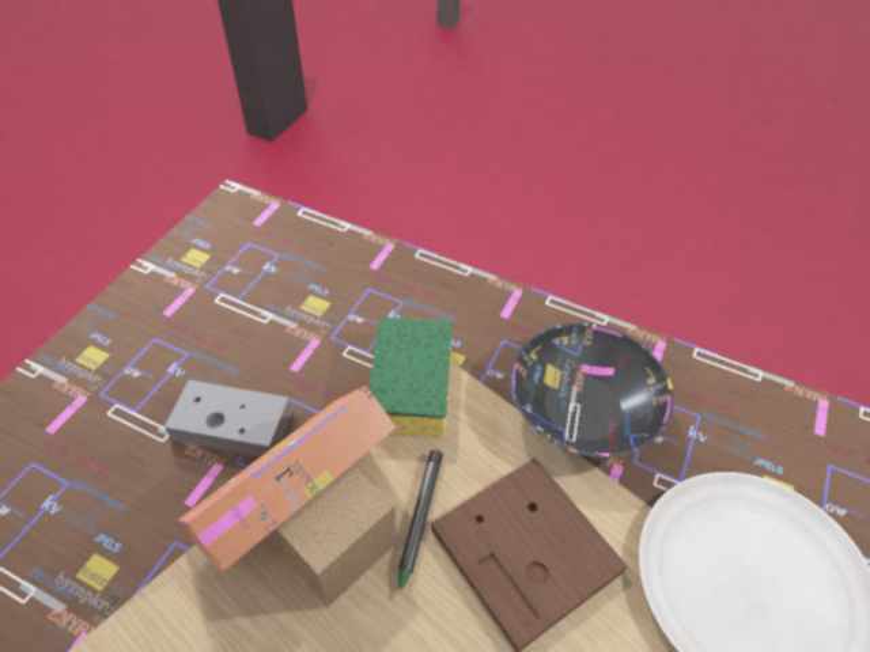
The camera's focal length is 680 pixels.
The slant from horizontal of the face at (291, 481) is 33°.
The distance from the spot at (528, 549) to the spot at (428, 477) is 0.101 m.
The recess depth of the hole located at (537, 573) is 0.004 m.
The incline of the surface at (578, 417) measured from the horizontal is 0°.
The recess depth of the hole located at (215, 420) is 0.009 m.
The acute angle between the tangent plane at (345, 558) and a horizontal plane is 89°.
